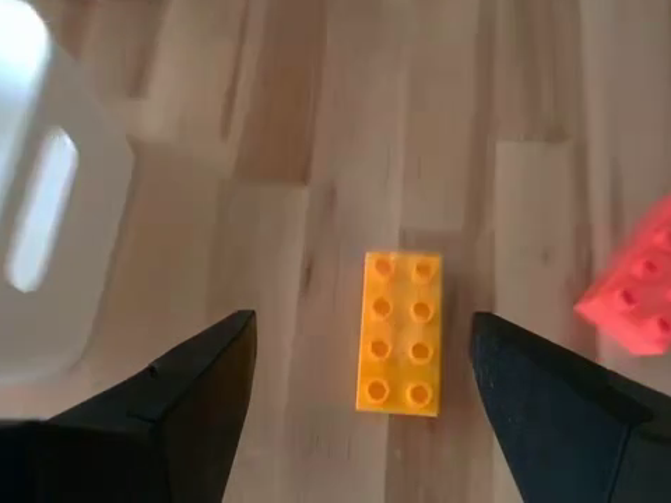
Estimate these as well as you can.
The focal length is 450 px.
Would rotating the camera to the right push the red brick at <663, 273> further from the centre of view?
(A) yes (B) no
B
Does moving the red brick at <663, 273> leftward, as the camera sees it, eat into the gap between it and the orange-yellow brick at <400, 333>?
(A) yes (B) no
A
